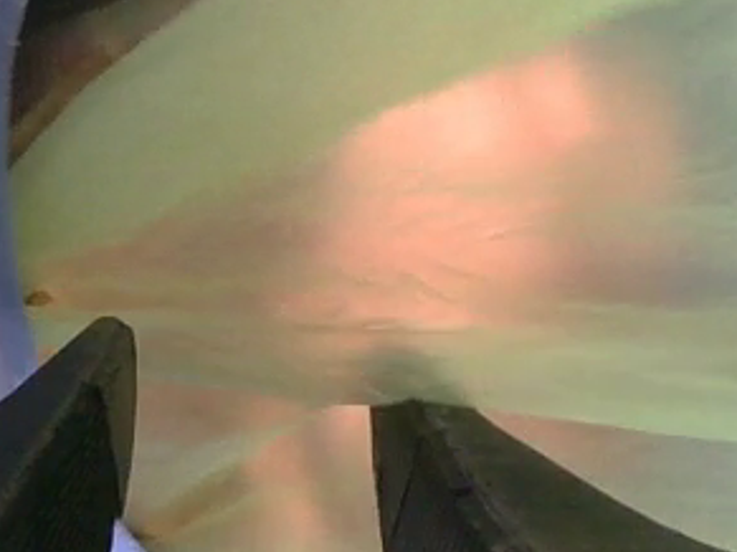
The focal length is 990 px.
camera to point (426, 538) distance pls
Tell me briefly.
Roughly 9.2 centimeters from the viewpoint.
In this image, is point (56, 424) over 18 centimeters away from the camera? Return a boolean.
false
What's the camera's distance to point (416, 484)? Answer in a sentence.
The camera is 9.6 centimeters from point (416, 484).
Report the depth value at point (512, 446). Answer in a sentence.
It's 10.5 centimeters away.
